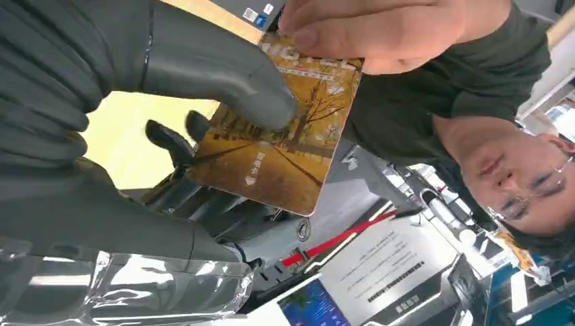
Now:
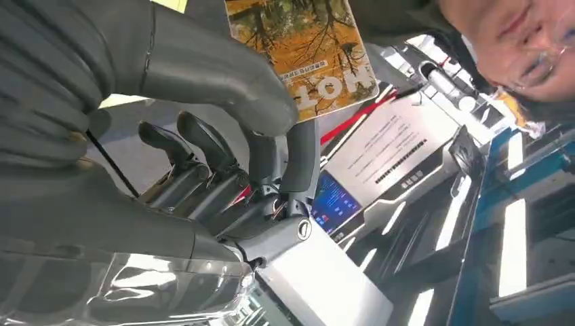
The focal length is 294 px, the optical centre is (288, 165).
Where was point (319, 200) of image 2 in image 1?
[305, 311]
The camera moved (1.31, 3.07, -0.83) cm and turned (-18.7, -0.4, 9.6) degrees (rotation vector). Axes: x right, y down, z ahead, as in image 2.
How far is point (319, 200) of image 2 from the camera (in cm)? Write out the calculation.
Match in image 1: (305, 311)
Lens distortion: small
With the camera's turn undone = (305, 311) rotated by (18.7, 0.4, -9.6) degrees = (320, 201)
Parallax in x = 320 - 319 = 1 px, too small to triangulate
Depth ≈ 808.1 cm
